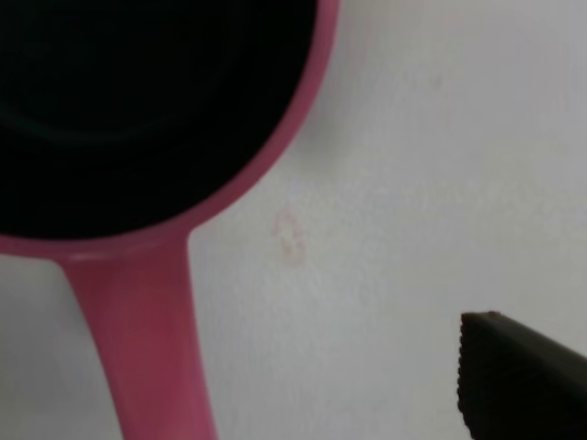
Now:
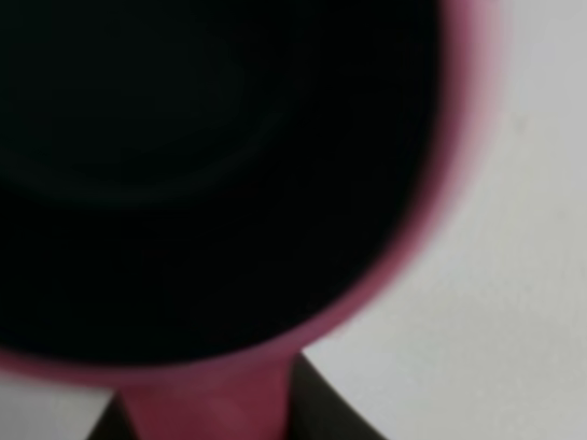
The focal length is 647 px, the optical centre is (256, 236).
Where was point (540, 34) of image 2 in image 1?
[464, 1]
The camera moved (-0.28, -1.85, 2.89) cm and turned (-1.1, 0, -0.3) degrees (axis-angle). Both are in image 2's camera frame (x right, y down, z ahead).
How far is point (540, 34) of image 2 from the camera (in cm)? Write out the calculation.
In image 1: (464, 1)
Lens distortion: small
Without the rotation = (464, 1) rotated by (1.1, 0, 0.3) degrees = (467, -12)
Disparity in x = 467 - 540 = -73 px
Pixels from centre = 467 - 256 = 211 px
Depth = (focal length · move right - pixels from centre · move ahead) / disparity = (647 · (-0.28) - 211 · 2.89) / (-73) = (-181.16 - 609.79) / (-73) = -790.95 / (-73) = 10.8 cm
